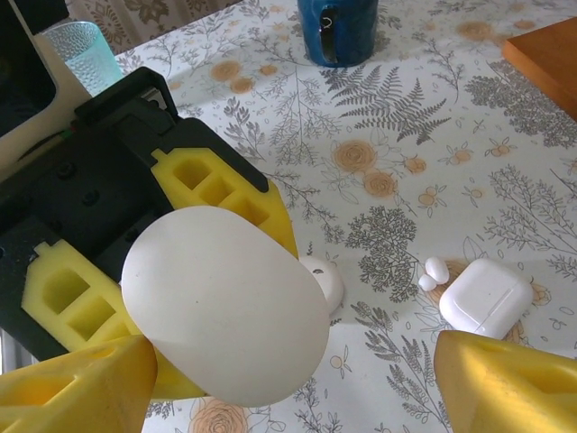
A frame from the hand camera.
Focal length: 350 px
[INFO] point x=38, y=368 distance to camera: 73mm
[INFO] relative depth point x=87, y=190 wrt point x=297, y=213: -191mm
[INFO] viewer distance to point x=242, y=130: 383mm
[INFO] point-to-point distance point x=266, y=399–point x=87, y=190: 95mm
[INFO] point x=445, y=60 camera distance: 396mm
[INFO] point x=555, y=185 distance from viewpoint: 295mm
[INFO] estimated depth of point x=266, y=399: 86mm
